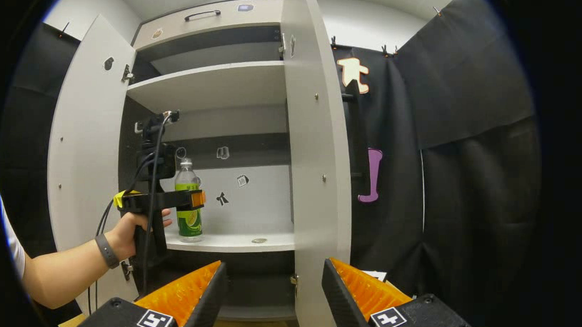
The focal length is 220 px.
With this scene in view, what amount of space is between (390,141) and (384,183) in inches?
8.84

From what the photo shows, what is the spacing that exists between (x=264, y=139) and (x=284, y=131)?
7.6cm

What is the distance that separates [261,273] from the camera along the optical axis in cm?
64.3

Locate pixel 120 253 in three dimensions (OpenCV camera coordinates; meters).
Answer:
(-0.272, 0.154, 0.231)

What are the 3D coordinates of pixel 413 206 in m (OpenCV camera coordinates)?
(0.614, 0.215, 0.911)

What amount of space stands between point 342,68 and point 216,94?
65.5 centimetres

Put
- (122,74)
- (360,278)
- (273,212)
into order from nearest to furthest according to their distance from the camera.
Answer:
(360,278), (122,74), (273,212)

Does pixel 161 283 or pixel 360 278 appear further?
pixel 161 283

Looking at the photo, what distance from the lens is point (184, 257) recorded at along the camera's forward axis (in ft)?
2.109

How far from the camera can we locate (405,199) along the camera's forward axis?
0.914 m

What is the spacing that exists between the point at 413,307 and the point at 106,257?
0.386 m

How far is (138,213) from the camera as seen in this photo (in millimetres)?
261

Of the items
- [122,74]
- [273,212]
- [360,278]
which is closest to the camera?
[360,278]

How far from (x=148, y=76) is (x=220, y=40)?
0.280 metres

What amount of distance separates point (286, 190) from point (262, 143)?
0.648 ft

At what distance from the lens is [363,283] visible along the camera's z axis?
10.4 cm

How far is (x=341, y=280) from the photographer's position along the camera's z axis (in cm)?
10.9

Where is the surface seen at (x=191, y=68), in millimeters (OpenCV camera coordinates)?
(-336, -404, 636)

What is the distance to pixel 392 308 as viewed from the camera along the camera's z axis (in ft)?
0.220

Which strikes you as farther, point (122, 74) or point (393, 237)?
point (393, 237)

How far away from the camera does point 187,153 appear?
71.4 centimetres

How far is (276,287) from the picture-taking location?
21.32 inches

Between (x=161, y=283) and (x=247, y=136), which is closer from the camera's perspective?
(x=161, y=283)
